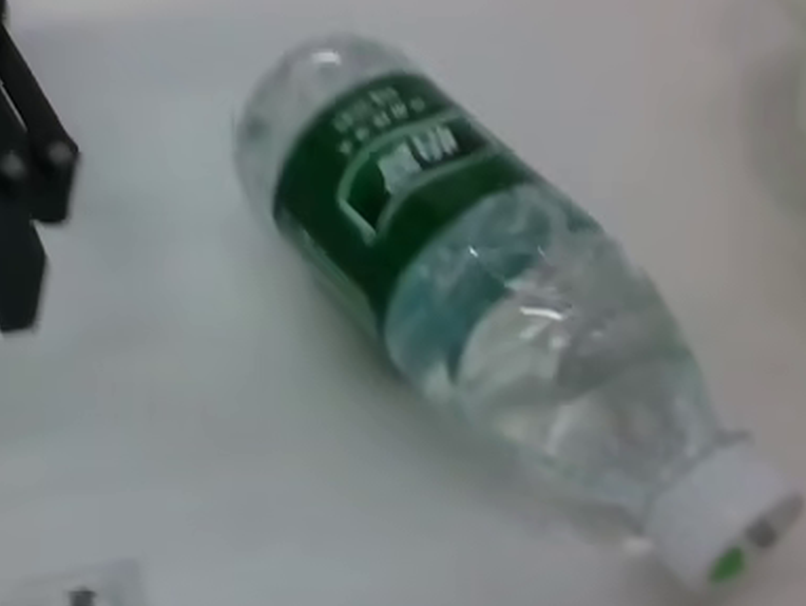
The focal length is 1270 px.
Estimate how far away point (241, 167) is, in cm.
36.4
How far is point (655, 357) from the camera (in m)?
0.291
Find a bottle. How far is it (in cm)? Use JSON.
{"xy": [490, 288], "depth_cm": 30.0}
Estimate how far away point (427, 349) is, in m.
0.313
